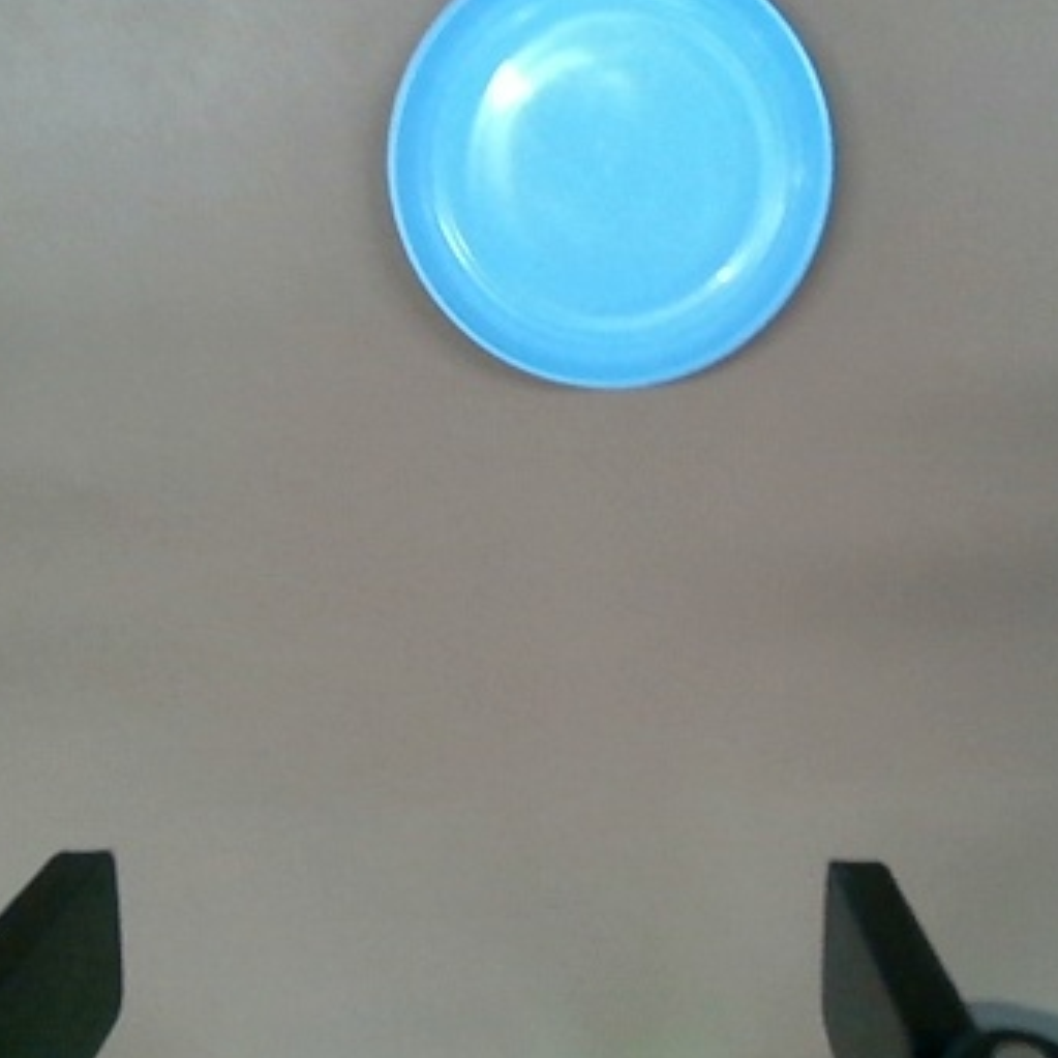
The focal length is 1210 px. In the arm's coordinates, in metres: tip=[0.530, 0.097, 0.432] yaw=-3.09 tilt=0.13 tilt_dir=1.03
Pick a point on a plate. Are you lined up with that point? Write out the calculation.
Plate: at (612, 119)
Where the gripper would land: (595, 379)
Gap right in the picture ≈ 0.009 m
Gap up in the picture ≈ 0.119 m
Picture right, in the arm's axes = (cos(yaw), sin(yaw)) = (cos(-3.09), sin(-3.09)) = (-0.999, -0.052)
Picture up, in the arm's axes = (-sin(yaw), cos(yaw)) = (0.052, -0.999)
Move = gap right * picture right + gap up * picture up = 0.009 * (-0.999, -0.052) + 0.119 * (0.052, -0.999) = (-0.003, -0.119) m
Goal = tip + move = (0.530, 0.097) + (-0.003, -0.119) = (0.527, -0.022) m
Distance to move = sqrt((-0.003)^2 + (-0.119)^2) = 0.119 m
Lined up (within 0.02 m)? 0.119 >= 0.02, so no
